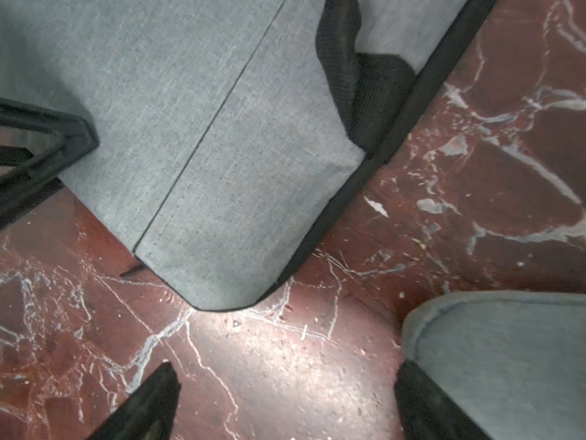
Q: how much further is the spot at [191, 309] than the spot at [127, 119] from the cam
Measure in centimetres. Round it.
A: From the camera, the spot at [191, 309] is more distant than the spot at [127, 119] by 3 centimeters.
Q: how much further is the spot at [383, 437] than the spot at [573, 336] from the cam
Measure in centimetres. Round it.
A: From the camera, the spot at [383, 437] is more distant than the spot at [573, 336] by 4 centimeters.
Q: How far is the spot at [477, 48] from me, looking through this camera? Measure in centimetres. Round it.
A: From where the picture was taken, the spot at [477, 48] is about 14 centimeters away.
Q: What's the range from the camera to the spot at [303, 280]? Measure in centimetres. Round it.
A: In this image, the depth of the spot at [303, 280] is roughly 16 centimeters.
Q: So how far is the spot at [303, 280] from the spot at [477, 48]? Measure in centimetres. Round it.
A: Between the spot at [303, 280] and the spot at [477, 48], the distance is 15 centimeters.
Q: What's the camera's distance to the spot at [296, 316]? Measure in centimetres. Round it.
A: The spot at [296, 316] has a depth from the camera of 16 centimeters.
